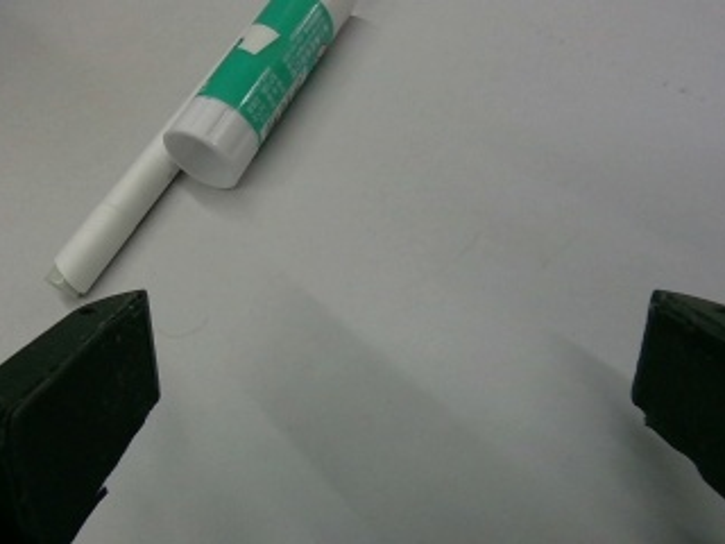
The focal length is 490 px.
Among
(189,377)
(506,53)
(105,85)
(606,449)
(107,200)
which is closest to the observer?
(606,449)

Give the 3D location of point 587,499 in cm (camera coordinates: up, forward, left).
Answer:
(-4.5, 9.8, -4.5)

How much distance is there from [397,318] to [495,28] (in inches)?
4.75

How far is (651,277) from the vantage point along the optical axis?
0.121 meters

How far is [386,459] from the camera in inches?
4.25

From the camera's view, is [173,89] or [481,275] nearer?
[481,275]

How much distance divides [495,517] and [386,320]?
0.164 feet

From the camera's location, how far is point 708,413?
0.072 meters

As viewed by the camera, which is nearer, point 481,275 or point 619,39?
point 481,275

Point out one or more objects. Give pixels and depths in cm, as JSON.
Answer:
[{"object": "glue stick", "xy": [266, 78], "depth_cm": 15.3}]

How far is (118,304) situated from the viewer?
7.9 cm

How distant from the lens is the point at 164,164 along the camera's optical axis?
15.9 cm

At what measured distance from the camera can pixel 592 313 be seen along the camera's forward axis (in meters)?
0.118

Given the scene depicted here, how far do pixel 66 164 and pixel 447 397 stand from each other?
0.527 ft

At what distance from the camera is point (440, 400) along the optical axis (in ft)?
0.371

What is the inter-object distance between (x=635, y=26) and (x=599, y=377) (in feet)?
0.420

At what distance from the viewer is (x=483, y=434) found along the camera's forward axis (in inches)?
4.25

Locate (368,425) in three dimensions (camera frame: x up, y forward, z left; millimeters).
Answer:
(-35, 113, -1)
